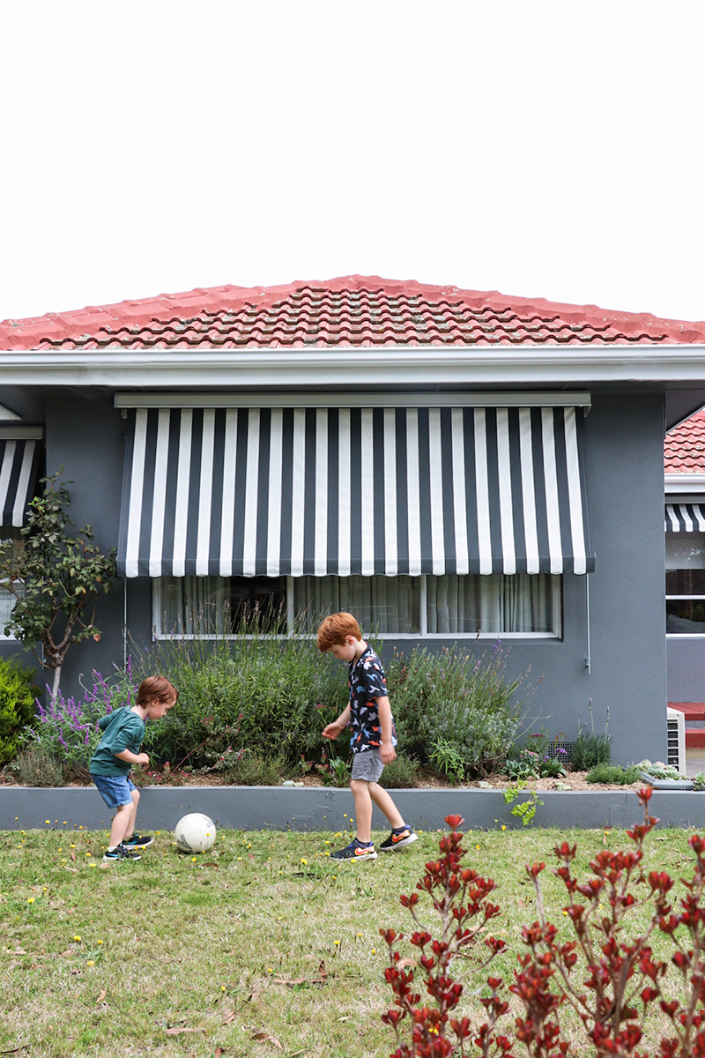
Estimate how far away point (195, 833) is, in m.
5.055
